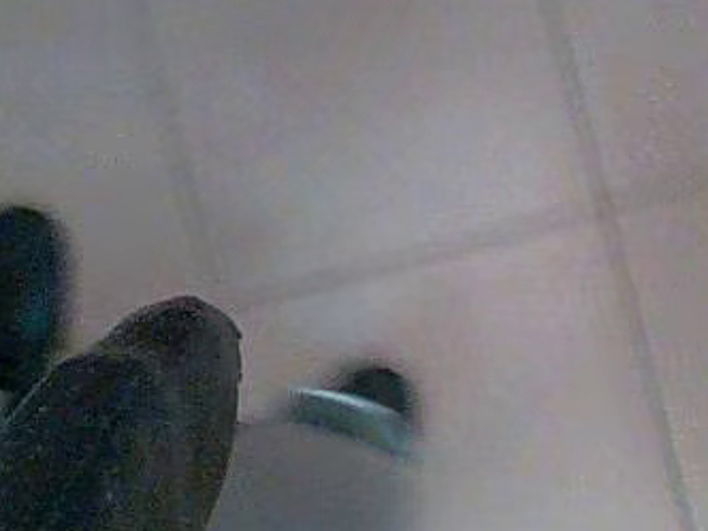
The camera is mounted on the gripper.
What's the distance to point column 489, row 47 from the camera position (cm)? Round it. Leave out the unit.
63
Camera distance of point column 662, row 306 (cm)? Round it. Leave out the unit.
62
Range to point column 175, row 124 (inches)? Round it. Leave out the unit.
25
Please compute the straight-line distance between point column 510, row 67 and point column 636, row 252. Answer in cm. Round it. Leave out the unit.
16
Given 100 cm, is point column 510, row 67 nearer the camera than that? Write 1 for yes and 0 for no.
1
